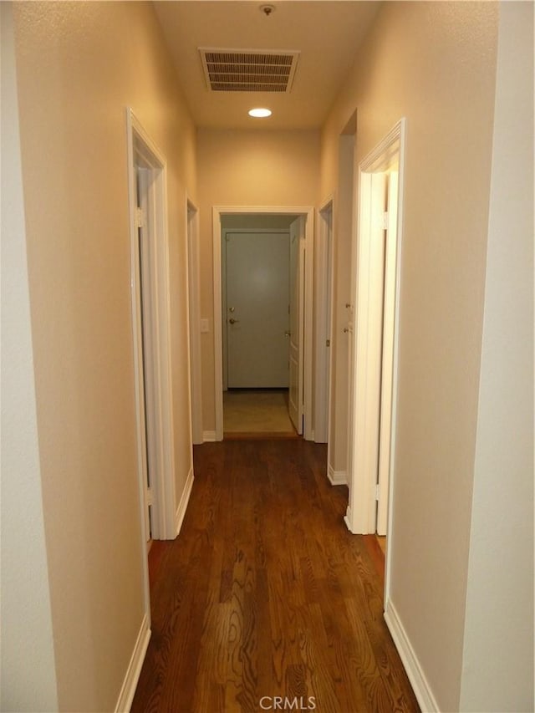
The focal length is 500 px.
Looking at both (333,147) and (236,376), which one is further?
(236,376)

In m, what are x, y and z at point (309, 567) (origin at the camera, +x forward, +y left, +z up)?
(2.56, -0.22, -1.08)

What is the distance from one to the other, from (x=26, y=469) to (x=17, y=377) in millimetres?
196

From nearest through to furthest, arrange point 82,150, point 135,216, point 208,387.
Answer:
point 82,150, point 135,216, point 208,387

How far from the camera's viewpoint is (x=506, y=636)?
138 cm

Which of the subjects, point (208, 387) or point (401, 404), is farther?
point (208, 387)

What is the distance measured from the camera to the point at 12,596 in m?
1.09

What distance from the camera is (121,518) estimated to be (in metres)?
1.70

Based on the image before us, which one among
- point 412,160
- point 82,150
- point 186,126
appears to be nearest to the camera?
point 82,150

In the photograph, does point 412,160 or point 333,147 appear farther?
point 333,147

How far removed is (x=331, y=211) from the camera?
390cm

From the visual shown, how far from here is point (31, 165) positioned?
3.34ft

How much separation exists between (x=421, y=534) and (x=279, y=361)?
5108 mm

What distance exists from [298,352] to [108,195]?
3.31 m

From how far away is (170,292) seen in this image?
2807 millimetres

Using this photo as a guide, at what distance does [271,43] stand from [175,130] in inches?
29.2

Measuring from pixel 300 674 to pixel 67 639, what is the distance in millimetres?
1024

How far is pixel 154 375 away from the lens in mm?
2588

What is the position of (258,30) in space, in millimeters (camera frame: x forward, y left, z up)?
(2482, 44, 1622)

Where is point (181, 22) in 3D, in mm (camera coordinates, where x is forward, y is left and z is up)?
(2387, 410, 1599)

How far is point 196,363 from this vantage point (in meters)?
4.22

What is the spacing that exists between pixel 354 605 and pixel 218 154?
138 inches

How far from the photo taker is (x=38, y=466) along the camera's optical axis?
1.05 meters
